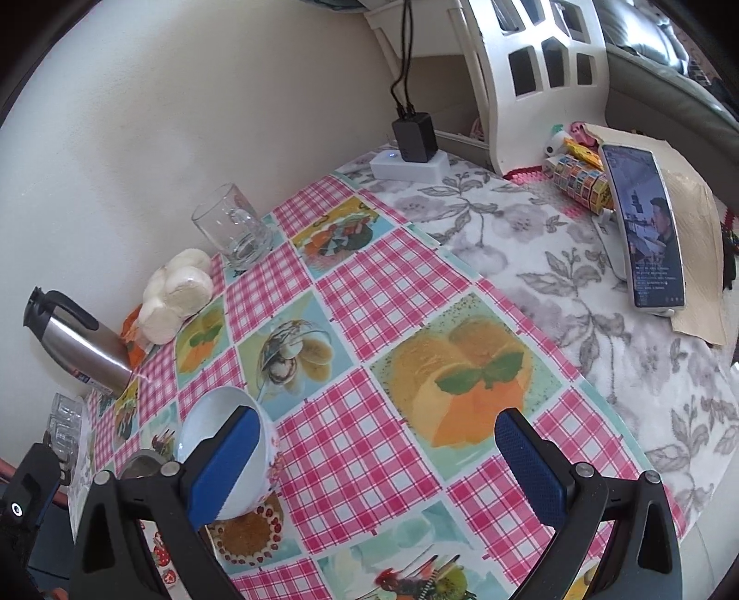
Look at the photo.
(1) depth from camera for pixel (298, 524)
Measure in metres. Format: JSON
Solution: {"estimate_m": 0.187}
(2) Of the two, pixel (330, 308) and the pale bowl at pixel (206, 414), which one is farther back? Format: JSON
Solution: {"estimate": "pixel (330, 308)"}
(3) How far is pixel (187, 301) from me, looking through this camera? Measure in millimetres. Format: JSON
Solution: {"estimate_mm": 363}
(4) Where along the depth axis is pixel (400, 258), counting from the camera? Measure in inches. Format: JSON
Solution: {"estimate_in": 11.7}
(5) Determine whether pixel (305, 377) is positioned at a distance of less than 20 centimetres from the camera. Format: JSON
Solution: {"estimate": false}
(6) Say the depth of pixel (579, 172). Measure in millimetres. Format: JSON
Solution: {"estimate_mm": 237}
